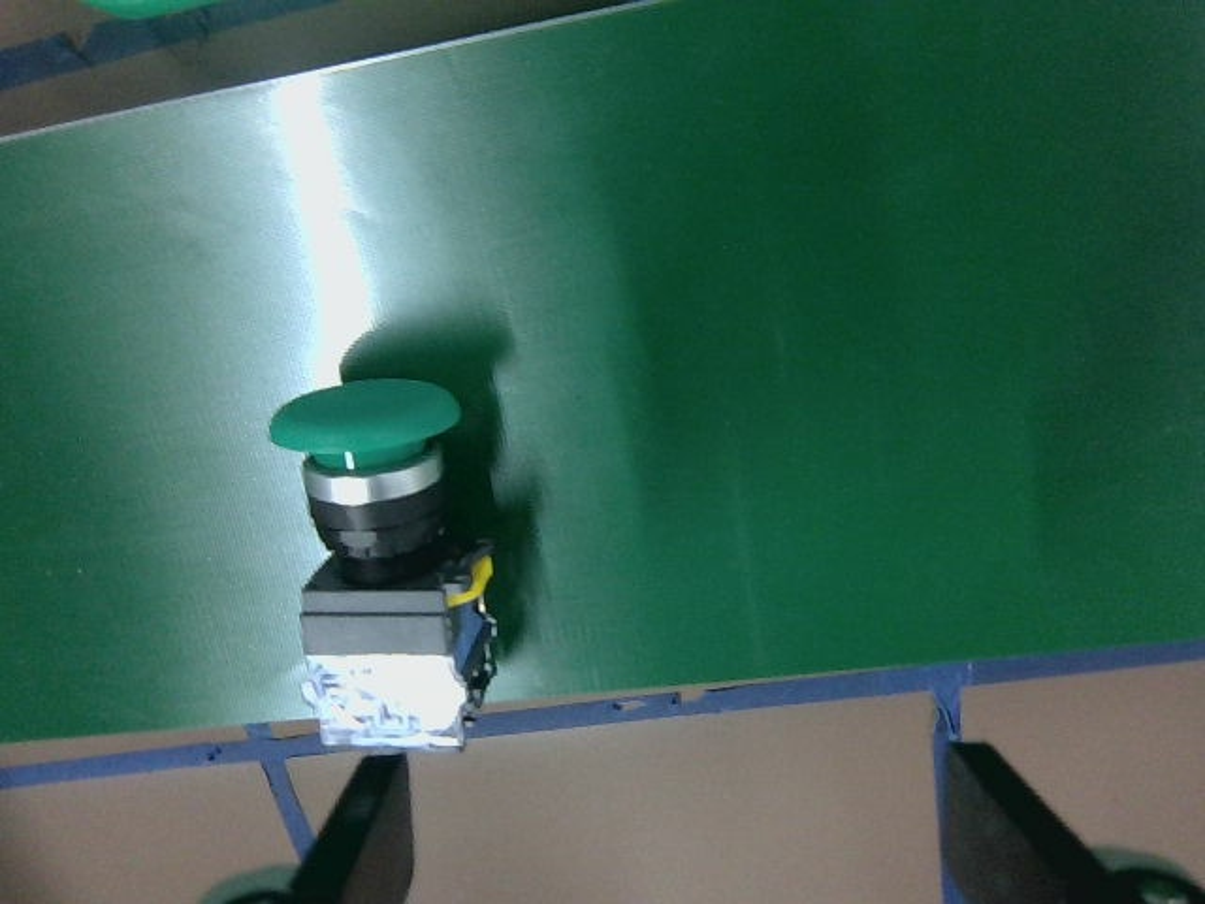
1. Please tell me how long the green button seen at (366, 424) is. Tell me briefly.
About 1.4 in, I think.
